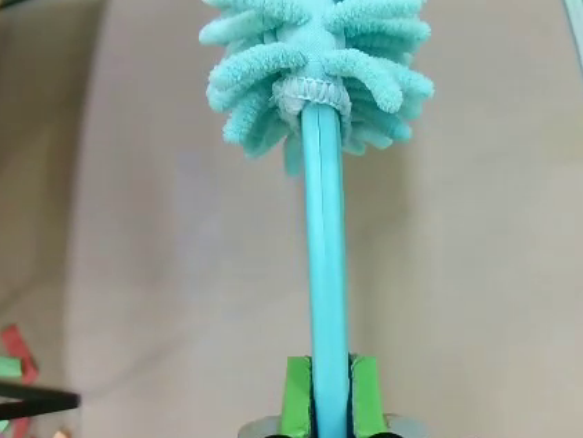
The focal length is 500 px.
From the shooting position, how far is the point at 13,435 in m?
0.347

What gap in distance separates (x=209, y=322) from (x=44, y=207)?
177 mm

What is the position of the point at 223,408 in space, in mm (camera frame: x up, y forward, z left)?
(-130, 329, 48)

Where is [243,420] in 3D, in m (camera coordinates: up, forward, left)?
(-0.138, 0.324, 0.034)

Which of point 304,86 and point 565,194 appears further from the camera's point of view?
point 565,194

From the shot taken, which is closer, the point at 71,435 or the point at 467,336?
the point at 467,336

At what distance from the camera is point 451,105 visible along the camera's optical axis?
35.4cm

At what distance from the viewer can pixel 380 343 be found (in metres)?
0.323

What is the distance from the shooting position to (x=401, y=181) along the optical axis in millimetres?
346

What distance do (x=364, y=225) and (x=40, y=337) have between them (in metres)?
0.269

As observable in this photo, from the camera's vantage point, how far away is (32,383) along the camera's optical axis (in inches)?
13.99

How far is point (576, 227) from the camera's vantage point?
0.319 meters

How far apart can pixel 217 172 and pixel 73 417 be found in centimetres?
22.1

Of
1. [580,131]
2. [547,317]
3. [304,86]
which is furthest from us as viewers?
[580,131]

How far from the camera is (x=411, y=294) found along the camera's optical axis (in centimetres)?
32.7

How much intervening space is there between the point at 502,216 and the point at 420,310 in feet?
0.288

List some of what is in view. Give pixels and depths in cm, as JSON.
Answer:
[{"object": "teal duster handle", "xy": [323, 278], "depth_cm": 12.1}]

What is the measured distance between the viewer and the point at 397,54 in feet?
0.441
